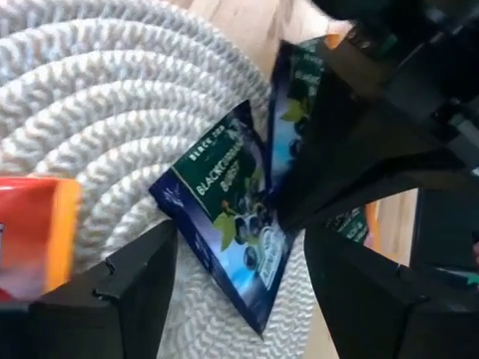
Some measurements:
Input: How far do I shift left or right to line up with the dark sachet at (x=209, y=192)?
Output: 14 millimeters to the left.
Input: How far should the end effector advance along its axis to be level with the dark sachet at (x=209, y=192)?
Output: Around 15 millimeters.
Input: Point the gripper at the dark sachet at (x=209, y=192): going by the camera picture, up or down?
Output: Up.
